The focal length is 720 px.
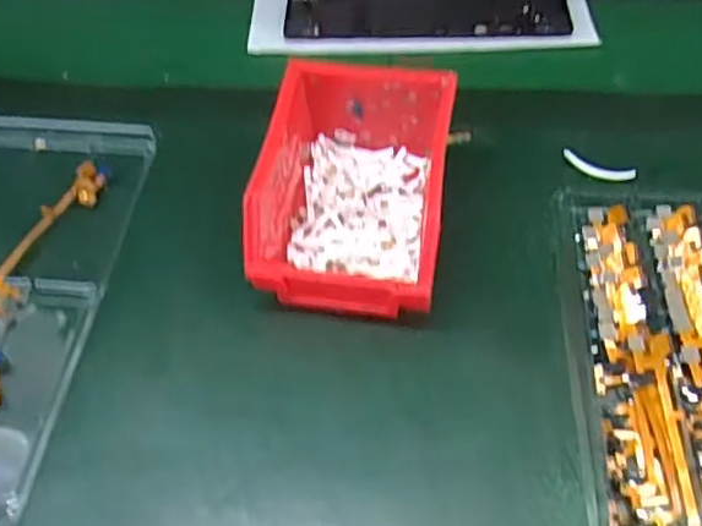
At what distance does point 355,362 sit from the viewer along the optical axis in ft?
1.303

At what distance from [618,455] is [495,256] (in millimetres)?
140

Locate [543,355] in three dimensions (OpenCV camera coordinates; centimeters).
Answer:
(10.8, 5.2, 40.3)

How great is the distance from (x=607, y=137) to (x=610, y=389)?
19.5cm

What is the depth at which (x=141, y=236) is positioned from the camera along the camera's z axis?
46.4 centimetres

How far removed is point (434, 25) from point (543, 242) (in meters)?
0.257

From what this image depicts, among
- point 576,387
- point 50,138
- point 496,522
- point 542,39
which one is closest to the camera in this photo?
point 496,522

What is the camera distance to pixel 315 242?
1.480ft

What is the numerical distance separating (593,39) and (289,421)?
417mm

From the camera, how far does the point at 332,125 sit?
48.9 centimetres

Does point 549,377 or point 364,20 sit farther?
point 364,20

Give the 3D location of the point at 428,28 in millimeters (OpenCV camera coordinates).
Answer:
(66, -201, 615)

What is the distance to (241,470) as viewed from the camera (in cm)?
36.7

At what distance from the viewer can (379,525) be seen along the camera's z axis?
0.350 meters

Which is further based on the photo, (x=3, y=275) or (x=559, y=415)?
(x=3, y=275)

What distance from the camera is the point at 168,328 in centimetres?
41.8

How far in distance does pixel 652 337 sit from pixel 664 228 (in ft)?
0.291

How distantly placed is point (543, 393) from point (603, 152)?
0.631 feet

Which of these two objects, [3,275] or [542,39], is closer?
[3,275]

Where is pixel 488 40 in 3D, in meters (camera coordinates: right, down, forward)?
(0.113, -0.183, 0.591)

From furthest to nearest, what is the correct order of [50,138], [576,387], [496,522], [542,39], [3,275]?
[542,39] > [50,138] > [3,275] > [576,387] > [496,522]

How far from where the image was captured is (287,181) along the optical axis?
0.442 m

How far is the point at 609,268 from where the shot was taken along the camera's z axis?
432 mm
